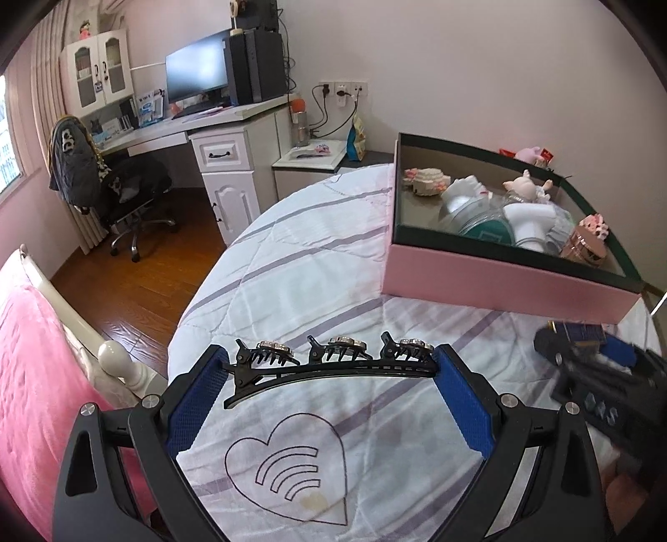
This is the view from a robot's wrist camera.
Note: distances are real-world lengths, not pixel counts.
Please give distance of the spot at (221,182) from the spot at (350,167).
~588 mm

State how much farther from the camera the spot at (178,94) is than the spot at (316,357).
~972 mm

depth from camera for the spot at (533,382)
~120 mm

